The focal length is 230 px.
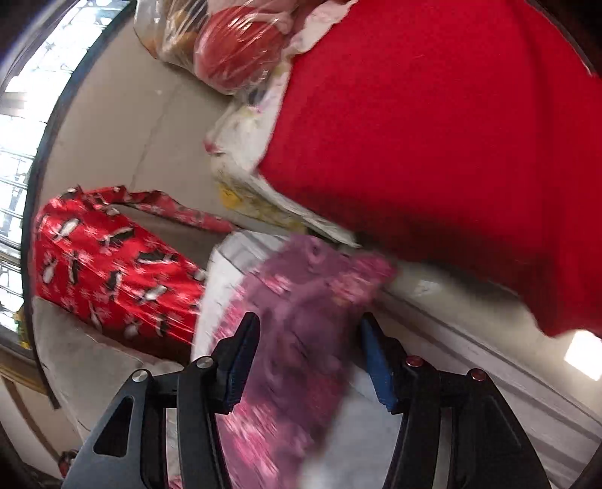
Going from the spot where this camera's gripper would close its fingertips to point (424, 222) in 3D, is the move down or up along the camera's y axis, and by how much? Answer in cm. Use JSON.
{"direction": "up", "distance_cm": 5.4}

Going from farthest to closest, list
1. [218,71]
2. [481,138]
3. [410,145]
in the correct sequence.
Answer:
[218,71] > [410,145] > [481,138]

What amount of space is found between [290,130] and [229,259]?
0.14 m

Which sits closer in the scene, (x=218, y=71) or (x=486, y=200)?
(x=486, y=200)

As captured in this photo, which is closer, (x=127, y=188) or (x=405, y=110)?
(x=405, y=110)

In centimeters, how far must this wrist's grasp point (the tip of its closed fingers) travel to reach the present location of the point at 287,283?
2.4

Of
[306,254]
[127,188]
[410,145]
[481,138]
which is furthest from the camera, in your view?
[127,188]

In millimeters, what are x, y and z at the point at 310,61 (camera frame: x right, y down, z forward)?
(6, -211, 185)

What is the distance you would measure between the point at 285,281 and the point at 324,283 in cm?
2.3

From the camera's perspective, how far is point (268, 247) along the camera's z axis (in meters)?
0.20

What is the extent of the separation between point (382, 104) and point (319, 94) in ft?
0.25

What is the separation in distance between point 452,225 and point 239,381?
11.6 cm

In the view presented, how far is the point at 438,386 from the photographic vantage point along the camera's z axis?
56mm

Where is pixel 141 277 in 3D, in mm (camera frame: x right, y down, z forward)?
(-230, 29, 264)

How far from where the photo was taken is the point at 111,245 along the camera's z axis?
23.4cm

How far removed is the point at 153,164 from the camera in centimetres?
44.9

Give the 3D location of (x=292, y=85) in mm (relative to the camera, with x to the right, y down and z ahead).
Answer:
(-15, -190, 205)

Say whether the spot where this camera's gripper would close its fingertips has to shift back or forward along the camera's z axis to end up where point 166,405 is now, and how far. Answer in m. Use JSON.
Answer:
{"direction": "back", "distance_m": 0.070}

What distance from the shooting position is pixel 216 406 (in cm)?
6.0

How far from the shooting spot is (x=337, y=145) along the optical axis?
5.72 inches

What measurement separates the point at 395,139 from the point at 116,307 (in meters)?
0.39

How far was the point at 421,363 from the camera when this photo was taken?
2.73 inches

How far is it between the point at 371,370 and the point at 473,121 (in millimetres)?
125

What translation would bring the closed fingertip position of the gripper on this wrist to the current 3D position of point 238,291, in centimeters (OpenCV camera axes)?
(-4.7, -1.2, 2.4)

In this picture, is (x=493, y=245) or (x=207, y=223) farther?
(x=207, y=223)

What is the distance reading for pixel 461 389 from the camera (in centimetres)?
5.5

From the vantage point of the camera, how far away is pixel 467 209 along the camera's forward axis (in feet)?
0.28
